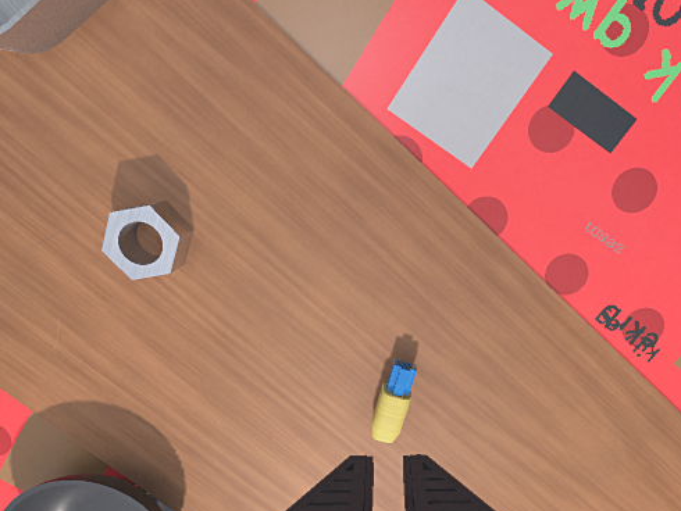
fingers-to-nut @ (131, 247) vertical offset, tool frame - 4.4 cm up.
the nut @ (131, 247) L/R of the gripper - Left.
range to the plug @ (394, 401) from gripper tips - 10.4 cm.
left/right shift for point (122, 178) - 12.5 cm left.
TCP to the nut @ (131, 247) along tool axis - 10.3 cm.
